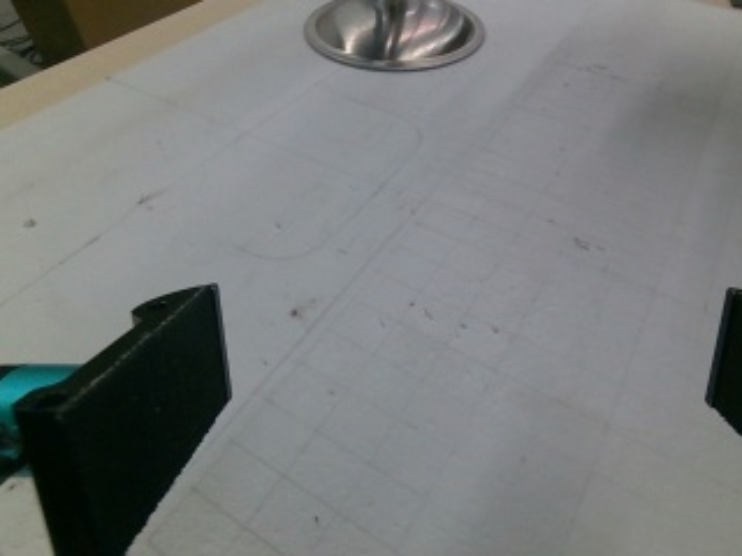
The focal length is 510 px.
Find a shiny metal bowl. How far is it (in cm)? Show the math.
Pixel: (390, 35)
Endpoints: (307, 35), (483, 35)
Size in the image = 483 - 307 = 176 px
Real size ≈ 14.3 cm
Depth = focal length × real size / size in the image = 510 × 14.3 / 176 = 41.4 cm
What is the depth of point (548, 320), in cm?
22.9
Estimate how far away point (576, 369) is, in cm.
21.3
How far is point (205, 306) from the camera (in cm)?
9.3
